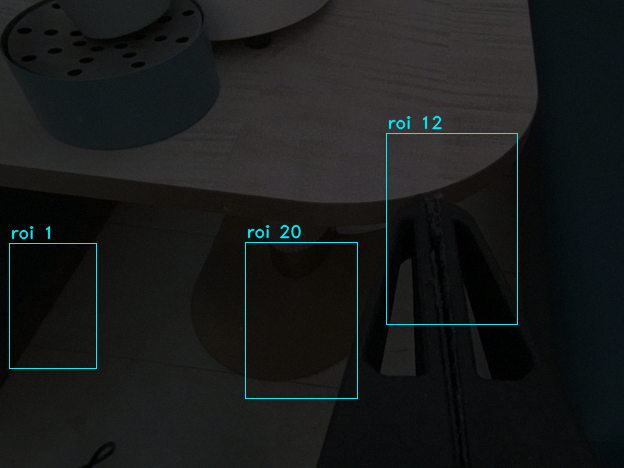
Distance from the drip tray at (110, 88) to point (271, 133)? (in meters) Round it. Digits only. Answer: 0.10
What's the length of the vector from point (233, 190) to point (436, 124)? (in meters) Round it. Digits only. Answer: 0.14
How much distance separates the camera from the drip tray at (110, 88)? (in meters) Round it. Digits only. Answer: 0.32
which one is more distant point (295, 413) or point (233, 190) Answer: point (295, 413)
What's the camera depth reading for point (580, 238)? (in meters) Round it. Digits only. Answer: 0.64
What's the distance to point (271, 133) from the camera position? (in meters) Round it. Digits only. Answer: 0.36
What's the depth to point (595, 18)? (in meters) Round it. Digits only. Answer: 1.00
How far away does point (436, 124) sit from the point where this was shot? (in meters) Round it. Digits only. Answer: 0.35
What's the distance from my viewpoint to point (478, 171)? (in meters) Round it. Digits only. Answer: 0.32
